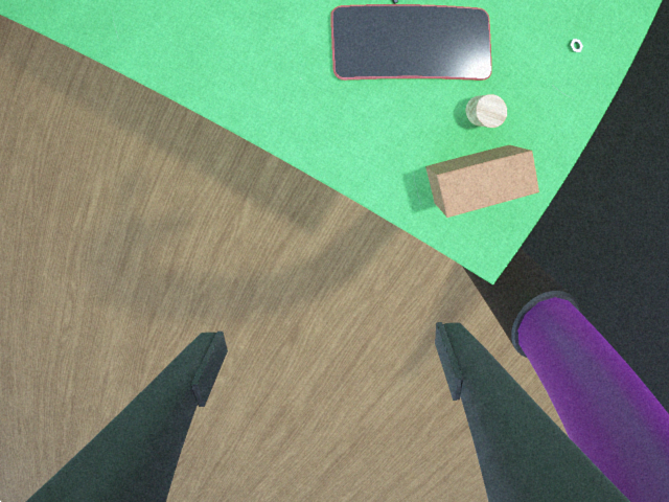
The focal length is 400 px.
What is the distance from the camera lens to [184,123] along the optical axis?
47.54 inches

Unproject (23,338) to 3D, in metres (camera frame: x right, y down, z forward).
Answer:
(-1.601, 0.445, 1.571)

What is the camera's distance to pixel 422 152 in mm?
358

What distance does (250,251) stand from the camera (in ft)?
4.42

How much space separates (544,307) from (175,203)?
4.039ft

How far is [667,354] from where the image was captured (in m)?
0.40

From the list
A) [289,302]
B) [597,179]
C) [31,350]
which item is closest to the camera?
[597,179]

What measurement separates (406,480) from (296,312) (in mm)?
1087

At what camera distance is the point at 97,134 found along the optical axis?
4.018ft

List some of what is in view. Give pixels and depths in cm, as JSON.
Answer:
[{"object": "box", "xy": [482, 179], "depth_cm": 30.9}, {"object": "cylinder", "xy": [486, 111], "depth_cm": 31.0}, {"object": "phone", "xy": [411, 42], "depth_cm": 31.7}, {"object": "nut", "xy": [572, 46], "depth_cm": 30.5}]

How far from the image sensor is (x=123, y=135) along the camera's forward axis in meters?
1.23

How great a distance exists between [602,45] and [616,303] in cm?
43.1

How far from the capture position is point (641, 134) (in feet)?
2.08

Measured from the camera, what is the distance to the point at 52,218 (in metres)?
1.34

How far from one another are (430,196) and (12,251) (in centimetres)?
188.5

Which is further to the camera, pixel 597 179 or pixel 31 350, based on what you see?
pixel 31 350

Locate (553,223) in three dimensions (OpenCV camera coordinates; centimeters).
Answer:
(51.2, -6.5, 83.1)
